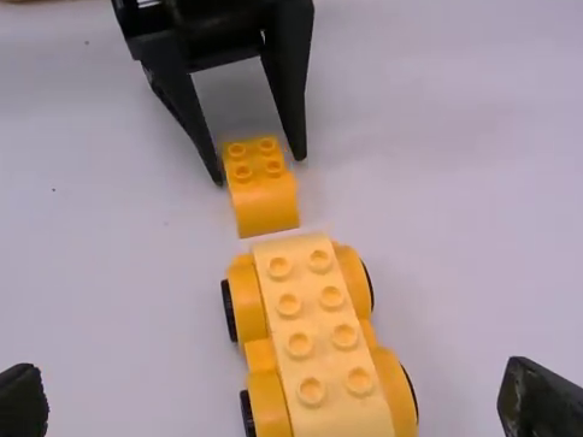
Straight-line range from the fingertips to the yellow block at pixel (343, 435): 6.8 centimetres.
